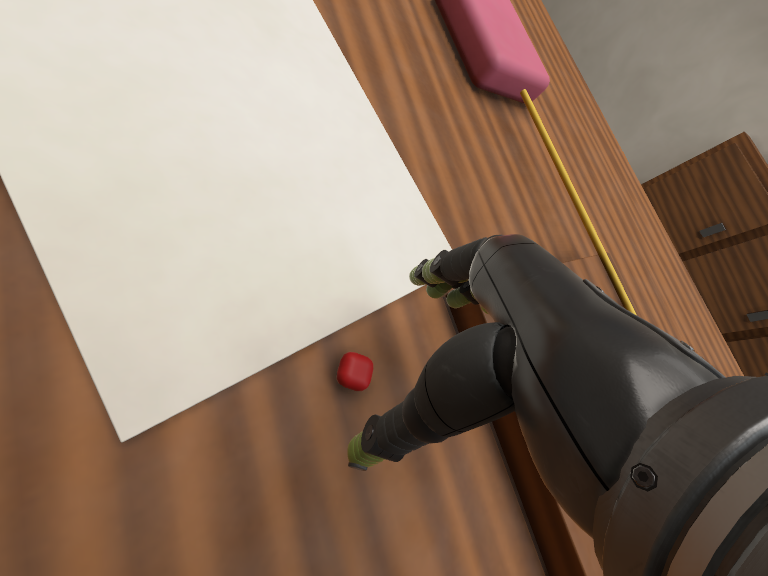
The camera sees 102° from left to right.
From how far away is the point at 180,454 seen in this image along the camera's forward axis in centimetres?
18.1

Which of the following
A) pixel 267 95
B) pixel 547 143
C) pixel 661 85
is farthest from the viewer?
pixel 661 85

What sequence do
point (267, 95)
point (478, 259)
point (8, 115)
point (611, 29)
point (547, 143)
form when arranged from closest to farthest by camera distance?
point (478, 259) → point (8, 115) → point (267, 95) → point (547, 143) → point (611, 29)

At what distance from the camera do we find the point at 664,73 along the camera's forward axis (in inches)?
109.41

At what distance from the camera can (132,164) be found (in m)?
0.22

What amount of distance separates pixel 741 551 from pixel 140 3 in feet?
1.43

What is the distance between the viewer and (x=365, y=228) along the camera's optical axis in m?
0.30

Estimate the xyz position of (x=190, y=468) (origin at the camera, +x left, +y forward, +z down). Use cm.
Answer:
(11.3, 18.1, 10.6)

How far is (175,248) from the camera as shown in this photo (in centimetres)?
21.3

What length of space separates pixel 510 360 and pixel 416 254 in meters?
0.24

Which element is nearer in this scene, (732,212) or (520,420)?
(520,420)

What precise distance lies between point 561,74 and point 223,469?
3.590ft

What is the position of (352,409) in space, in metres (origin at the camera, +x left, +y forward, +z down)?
(0.025, 0.241, 0.095)

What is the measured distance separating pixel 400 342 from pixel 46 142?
0.28 m

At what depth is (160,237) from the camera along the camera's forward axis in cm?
21.1

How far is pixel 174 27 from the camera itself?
0.27 metres

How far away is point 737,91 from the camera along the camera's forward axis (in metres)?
2.46

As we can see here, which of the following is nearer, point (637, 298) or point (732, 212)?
point (637, 298)

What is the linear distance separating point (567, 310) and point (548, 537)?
0.30 metres

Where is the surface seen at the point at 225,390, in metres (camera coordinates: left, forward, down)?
(0.104, 0.203, 0.067)

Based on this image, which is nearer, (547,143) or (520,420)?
(520,420)

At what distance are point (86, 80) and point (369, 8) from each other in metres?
0.40

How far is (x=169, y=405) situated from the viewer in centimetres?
18.3
